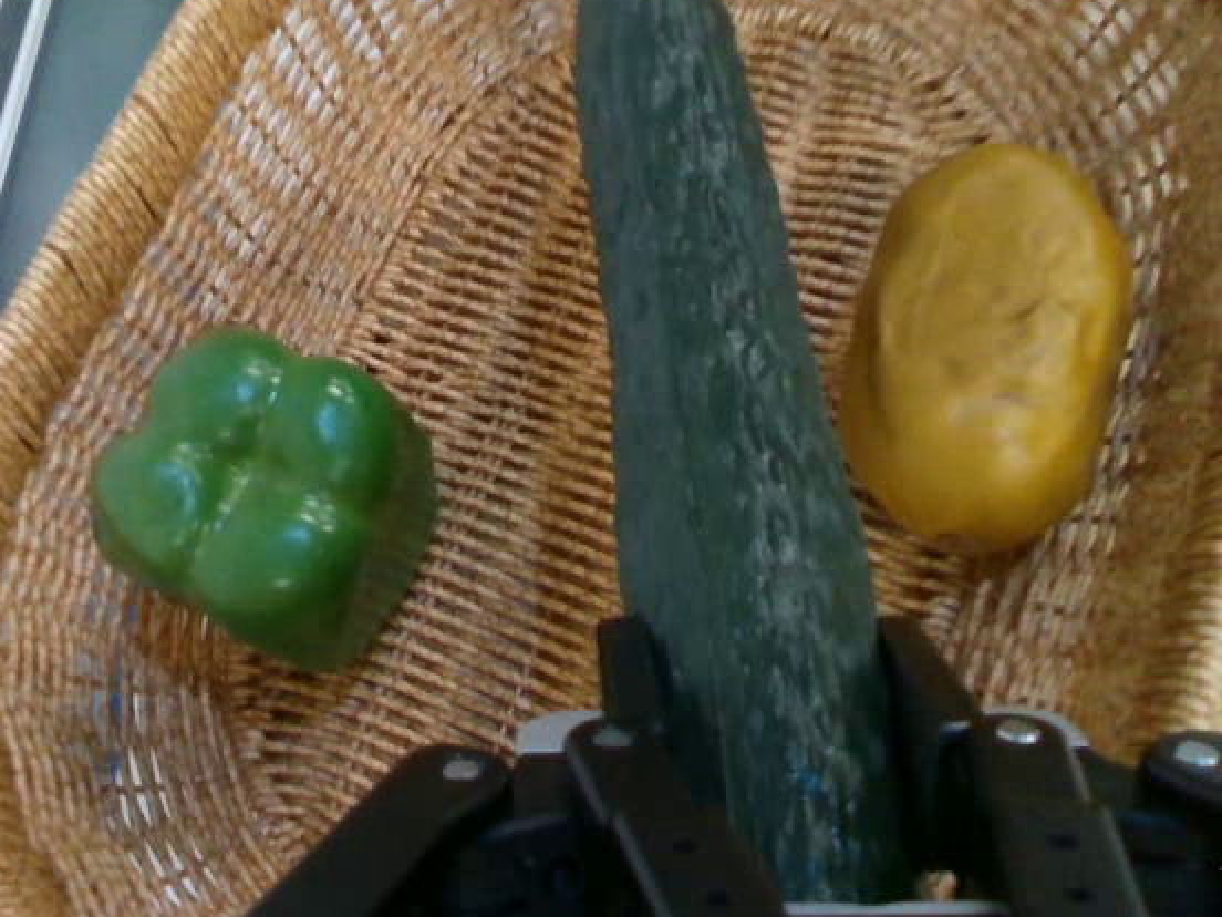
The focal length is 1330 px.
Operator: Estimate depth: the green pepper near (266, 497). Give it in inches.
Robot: approximately 10.6 in
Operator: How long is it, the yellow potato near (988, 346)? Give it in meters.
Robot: approximately 0.086 m
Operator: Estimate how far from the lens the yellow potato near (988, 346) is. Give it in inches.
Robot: approximately 10.5 in
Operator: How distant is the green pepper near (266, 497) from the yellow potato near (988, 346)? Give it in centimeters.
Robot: approximately 14.7 cm
